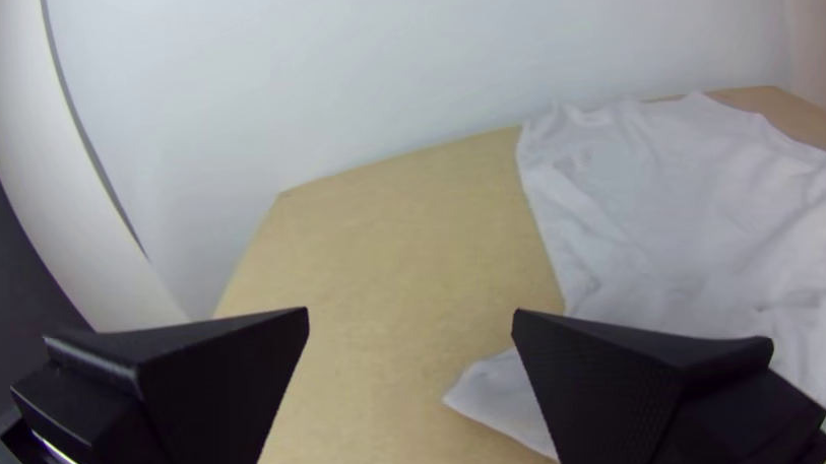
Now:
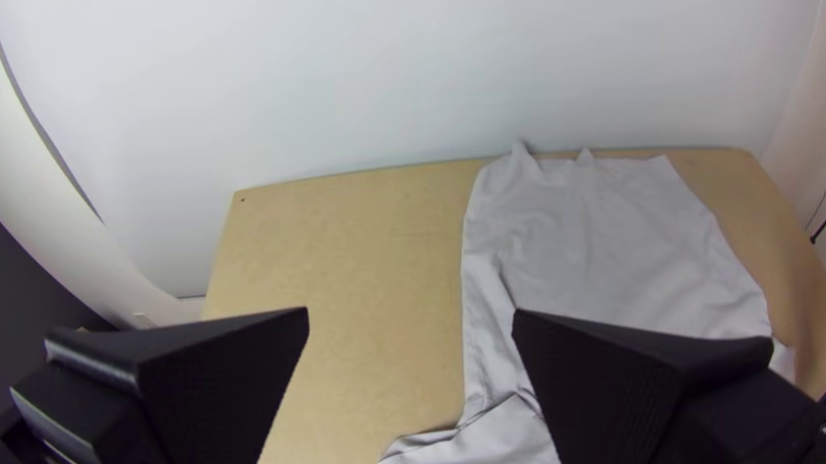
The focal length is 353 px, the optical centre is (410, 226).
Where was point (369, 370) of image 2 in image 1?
[426, 292]
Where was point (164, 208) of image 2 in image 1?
[206, 226]
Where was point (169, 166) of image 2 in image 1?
[212, 171]
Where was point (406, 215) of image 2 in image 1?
[456, 168]
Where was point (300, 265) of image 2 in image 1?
[343, 224]
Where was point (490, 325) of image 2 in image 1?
[571, 221]
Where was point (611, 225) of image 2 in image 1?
[668, 138]
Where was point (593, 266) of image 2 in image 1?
[665, 164]
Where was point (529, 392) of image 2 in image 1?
[646, 273]
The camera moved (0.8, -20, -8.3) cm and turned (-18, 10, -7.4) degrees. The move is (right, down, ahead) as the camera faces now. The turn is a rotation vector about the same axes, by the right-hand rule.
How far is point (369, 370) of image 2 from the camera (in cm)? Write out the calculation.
In image 1: (426, 292)
Lens distortion: too large to triangulate
Depth ~ 37.0 cm
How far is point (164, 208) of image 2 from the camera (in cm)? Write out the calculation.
In image 1: (206, 226)
Lens distortion: too large to triangulate
Depth ~ 58.4 cm
